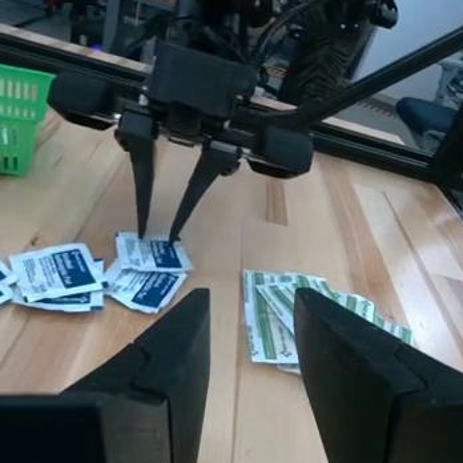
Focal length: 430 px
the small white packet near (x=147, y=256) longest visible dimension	50 mm
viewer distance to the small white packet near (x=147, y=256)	307 mm
